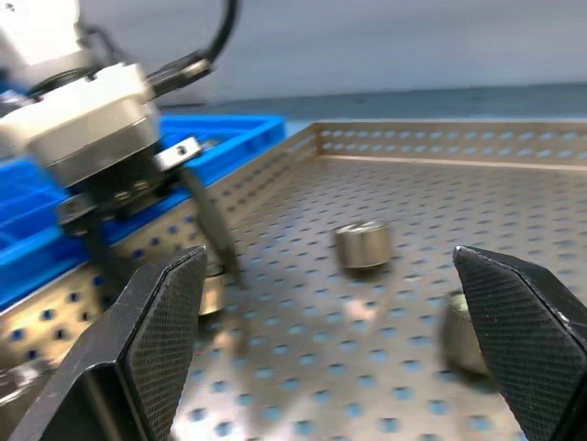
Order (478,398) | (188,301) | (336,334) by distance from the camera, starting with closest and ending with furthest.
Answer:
(188,301)
(478,398)
(336,334)

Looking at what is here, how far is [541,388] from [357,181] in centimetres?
29.1

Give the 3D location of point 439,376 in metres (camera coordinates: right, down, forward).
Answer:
(0.067, 0.067, 0.157)

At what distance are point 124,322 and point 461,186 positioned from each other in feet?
1.007

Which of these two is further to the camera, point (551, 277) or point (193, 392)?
point (193, 392)

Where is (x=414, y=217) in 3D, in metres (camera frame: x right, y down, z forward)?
(0.097, -0.004, 0.276)

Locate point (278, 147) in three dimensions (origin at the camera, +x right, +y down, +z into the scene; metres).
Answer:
(-0.009, -0.074, 0.354)

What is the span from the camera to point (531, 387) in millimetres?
69

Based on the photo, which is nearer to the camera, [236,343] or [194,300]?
[194,300]

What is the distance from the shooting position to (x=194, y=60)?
6.18 inches

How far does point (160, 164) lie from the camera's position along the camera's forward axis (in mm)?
183

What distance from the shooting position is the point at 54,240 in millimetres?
196

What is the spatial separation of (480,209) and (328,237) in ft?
0.387

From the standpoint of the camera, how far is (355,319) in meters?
0.194

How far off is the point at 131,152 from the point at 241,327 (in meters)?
0.111

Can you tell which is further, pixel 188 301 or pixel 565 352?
pixel 188 301

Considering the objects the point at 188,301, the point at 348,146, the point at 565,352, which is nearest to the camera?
the point at 565,352

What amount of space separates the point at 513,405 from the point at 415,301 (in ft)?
0.408

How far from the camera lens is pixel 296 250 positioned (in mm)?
259

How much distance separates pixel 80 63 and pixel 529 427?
0.699ft

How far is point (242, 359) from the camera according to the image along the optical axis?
183 millimetres

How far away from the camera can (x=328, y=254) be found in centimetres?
24.9

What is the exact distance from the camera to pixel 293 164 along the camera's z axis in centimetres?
38.4
